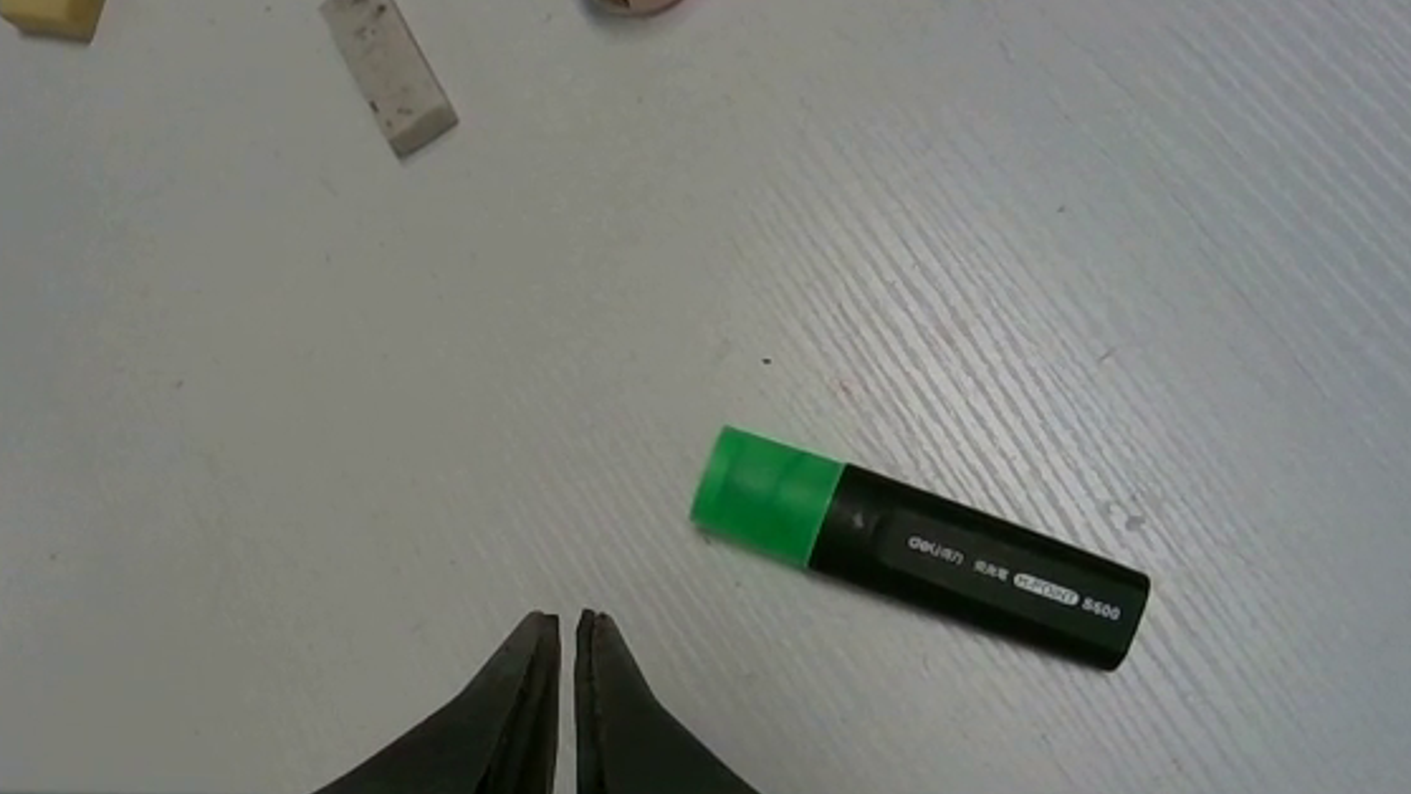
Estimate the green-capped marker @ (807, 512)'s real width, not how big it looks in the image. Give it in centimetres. Approximately 2.5 cm.
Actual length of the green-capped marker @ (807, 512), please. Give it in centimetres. It measures roughly 10.4 cm.
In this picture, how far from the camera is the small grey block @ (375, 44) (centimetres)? It's roughly 29.4 cm from the lens.
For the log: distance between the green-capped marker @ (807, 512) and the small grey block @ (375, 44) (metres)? It's about 0.192 m.
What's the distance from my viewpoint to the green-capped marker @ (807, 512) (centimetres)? The green-capped marker @ (807, 512) sits about 23.7 cm away.
